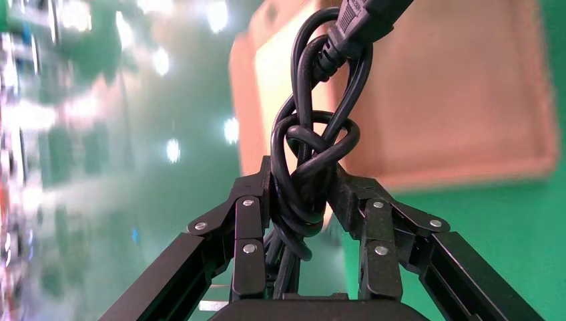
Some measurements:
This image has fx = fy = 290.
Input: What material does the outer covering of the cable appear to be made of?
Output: Black rubber or plastic
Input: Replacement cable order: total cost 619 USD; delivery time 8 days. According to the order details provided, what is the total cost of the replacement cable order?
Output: The total cost of the replacement cable order is 619 USD.
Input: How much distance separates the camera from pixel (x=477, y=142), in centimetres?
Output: 30.7
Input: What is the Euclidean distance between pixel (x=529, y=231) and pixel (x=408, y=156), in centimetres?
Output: 13.5
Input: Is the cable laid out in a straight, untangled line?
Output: No, the cable is bundled and looped around itself.
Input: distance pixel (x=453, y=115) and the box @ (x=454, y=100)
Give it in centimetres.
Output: 1.6
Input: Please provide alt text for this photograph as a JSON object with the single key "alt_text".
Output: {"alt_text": "A black gripper holds a bundled black cable above a green surface, with a blurred tan tray-like object behind it."}
